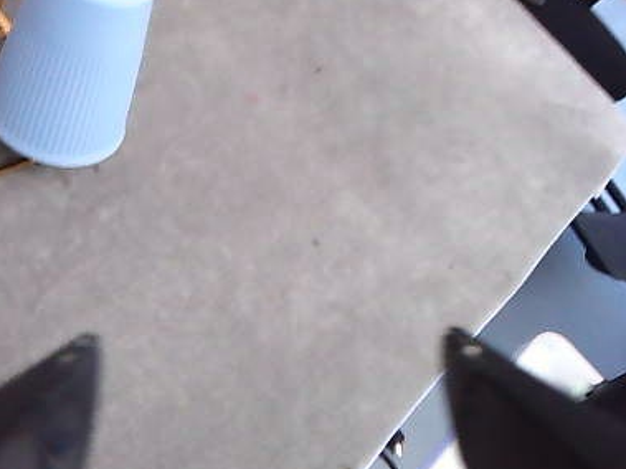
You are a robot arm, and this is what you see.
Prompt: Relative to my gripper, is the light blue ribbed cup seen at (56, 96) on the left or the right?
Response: Left

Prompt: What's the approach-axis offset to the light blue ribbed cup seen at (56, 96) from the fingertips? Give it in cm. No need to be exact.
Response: Around 28 cm

